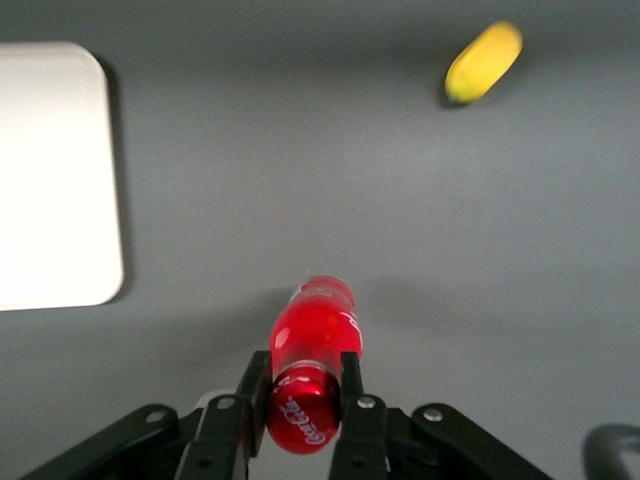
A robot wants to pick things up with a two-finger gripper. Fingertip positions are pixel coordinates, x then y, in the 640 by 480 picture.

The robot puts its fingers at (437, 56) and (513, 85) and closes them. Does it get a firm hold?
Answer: Yes

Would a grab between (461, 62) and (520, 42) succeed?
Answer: No

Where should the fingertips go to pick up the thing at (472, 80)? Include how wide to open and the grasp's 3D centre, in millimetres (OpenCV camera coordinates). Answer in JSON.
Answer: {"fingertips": [[453, 45], [500, 89]], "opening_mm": 65, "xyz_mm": [155, -176, 388]}

